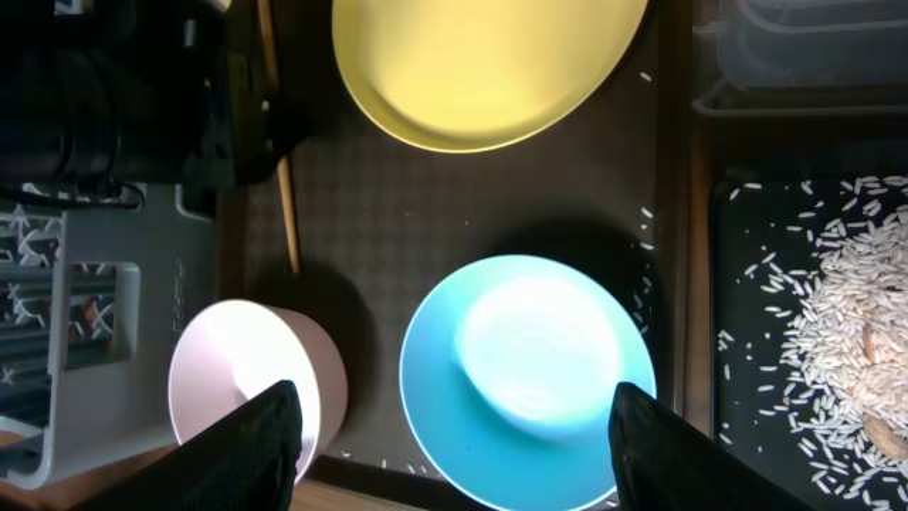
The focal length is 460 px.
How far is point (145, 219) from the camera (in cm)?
29.6
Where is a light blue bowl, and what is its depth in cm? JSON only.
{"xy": [521, 470], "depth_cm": 23.8}
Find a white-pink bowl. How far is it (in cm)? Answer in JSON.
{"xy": [253, 345], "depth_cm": 31.2}
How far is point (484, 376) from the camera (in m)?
0.262
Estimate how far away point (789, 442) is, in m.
0.211
